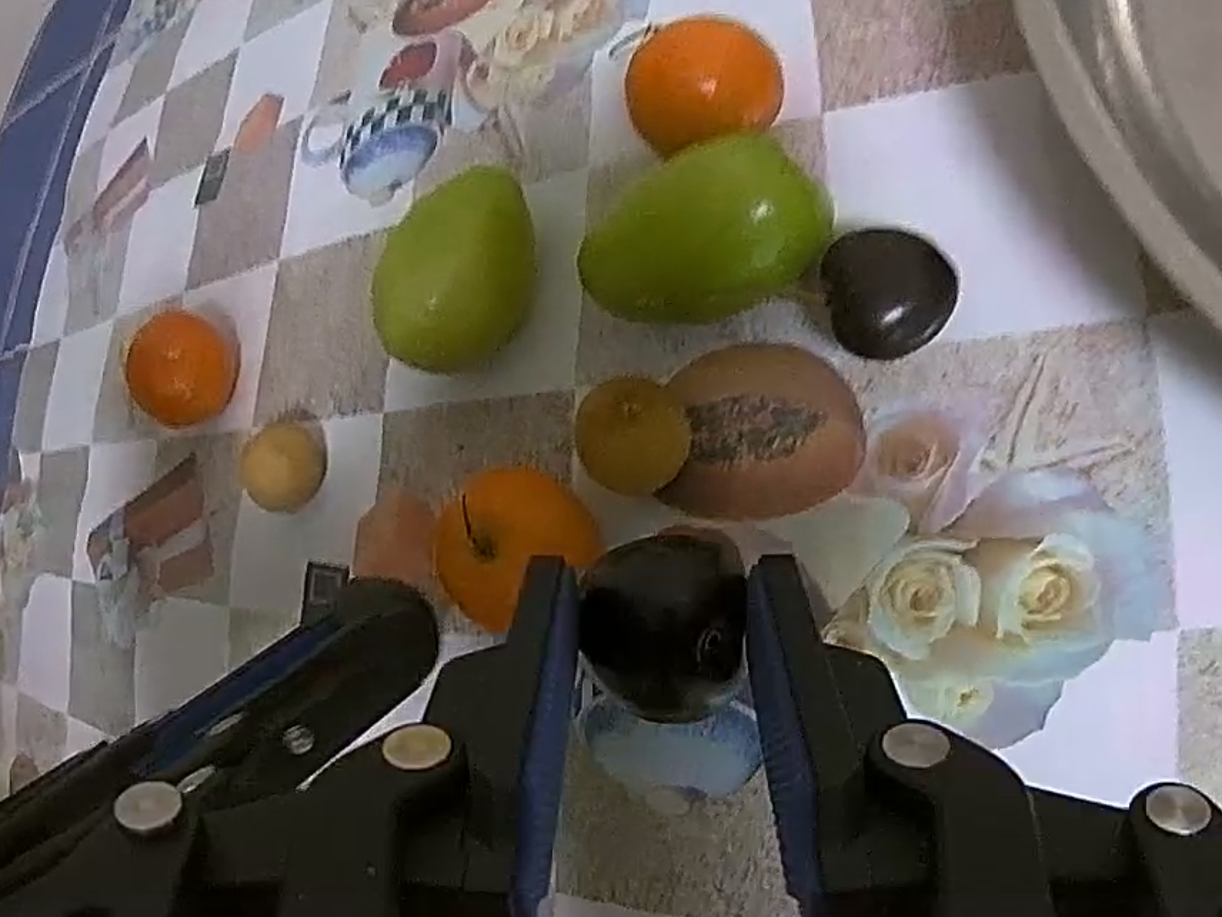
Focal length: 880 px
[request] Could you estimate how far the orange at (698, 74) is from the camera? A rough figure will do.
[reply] 183 mm.
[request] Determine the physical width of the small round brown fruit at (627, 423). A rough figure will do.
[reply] Somewhere near 24 mm.
